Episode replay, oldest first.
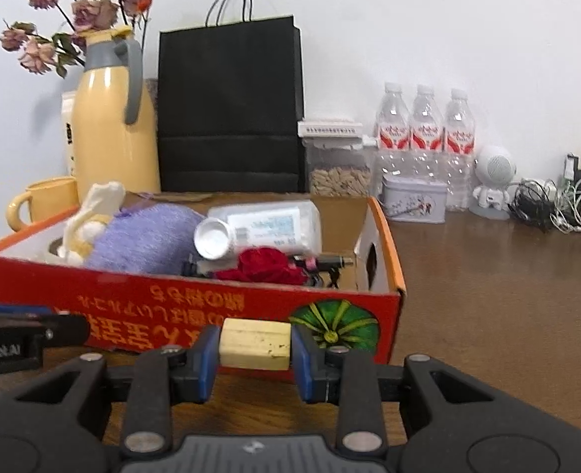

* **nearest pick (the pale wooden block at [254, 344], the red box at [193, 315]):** pale wooden block
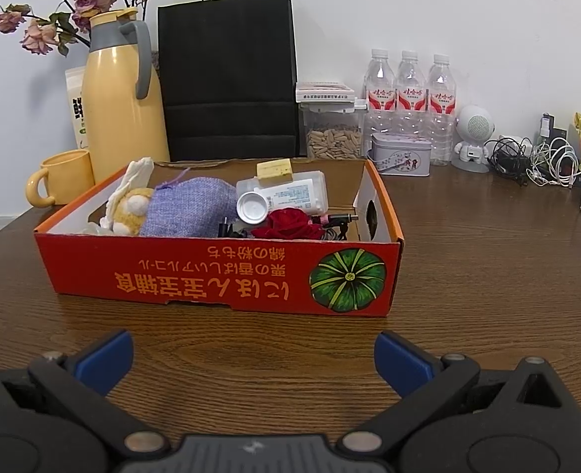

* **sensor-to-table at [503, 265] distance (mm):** 365
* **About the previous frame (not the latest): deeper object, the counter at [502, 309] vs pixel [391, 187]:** pixel [391, 187]
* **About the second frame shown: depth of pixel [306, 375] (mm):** 242
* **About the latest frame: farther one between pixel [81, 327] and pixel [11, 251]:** pixel [11, 251]
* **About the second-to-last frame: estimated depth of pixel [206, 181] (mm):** 624
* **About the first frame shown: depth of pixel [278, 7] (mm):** 612
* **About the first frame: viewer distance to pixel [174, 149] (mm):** 620
